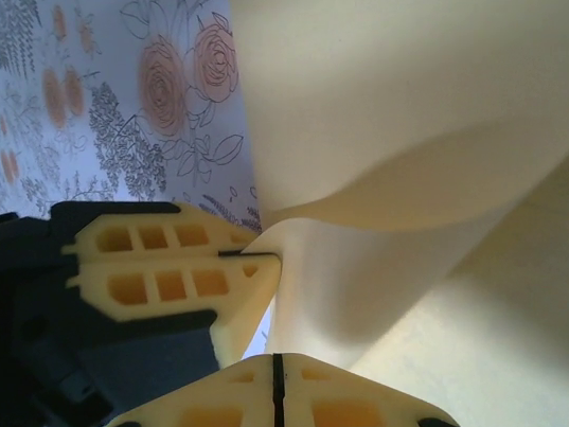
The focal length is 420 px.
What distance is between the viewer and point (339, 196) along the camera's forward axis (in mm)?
121

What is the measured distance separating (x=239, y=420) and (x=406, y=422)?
2.7cm

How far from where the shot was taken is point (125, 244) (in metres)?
0.126

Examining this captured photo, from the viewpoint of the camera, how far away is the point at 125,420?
63mm

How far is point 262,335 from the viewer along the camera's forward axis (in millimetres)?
164

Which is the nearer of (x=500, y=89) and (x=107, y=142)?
(x=500, y=89)

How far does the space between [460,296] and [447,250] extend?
0.012 meters

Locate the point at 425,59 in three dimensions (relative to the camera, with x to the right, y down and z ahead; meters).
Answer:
(0.032, -0.035, 0.094)

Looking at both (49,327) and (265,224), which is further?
(265,224)

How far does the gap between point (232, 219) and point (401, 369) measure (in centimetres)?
8.0

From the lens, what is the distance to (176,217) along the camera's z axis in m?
0.135

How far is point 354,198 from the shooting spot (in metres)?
0.117

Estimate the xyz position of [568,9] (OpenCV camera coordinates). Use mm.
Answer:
(50, -36, 74)

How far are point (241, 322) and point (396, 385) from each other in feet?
0.163

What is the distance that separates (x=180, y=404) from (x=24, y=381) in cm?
6.1

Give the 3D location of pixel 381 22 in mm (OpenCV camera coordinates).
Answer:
(23, -45, 99)

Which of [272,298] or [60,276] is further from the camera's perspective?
[272,298]

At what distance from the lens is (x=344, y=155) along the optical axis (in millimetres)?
116

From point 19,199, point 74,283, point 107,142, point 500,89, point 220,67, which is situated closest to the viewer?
point 500,89

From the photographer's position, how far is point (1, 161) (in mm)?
449

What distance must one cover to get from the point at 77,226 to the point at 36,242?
12 mm

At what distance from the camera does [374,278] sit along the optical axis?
116 millimetres

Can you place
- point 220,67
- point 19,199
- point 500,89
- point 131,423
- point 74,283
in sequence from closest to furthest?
point 131,423, point 500,89, point 74,283, point 220,67, point 19,199
